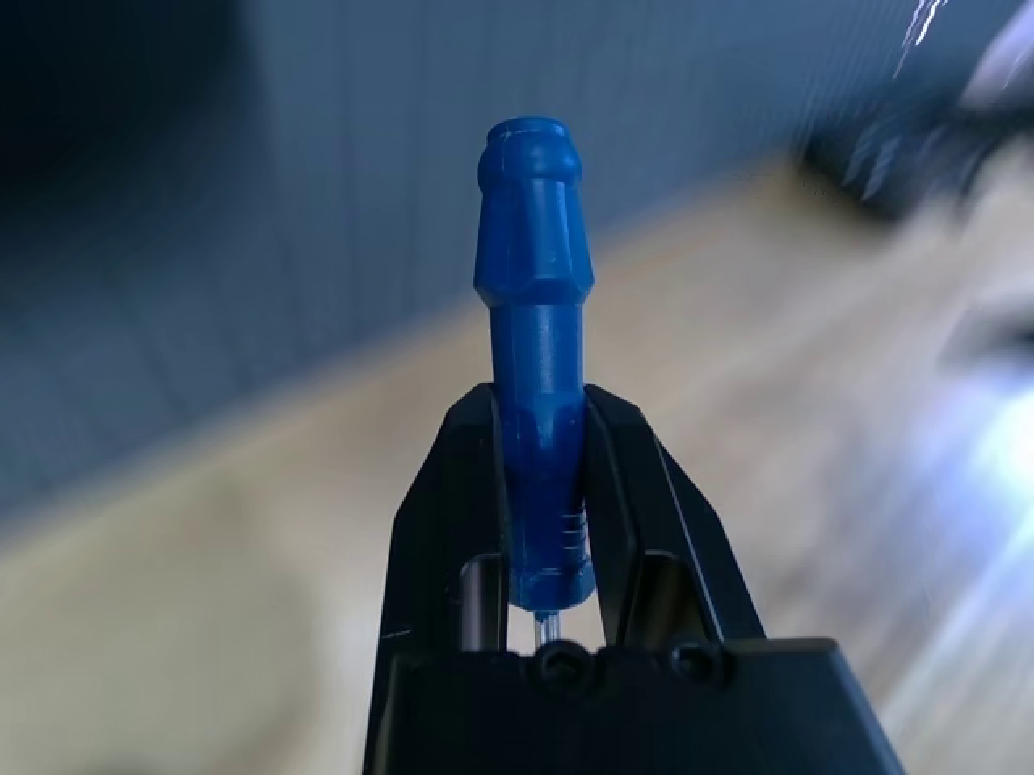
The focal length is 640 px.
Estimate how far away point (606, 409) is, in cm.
11.5
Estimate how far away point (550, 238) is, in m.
0.11
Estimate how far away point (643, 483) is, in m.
0.10
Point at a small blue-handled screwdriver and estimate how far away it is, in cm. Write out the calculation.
Location: (533, 323)
Endpoints: (533, 118), (535, 614)
Span in the image = √((535 − 533)² + (614 − 118)²) = 496 px
True span ≈ 9.0 cm
Depth = focal length × true span / span in the image = 640 × 9.0 / 496 = 11.6 cm
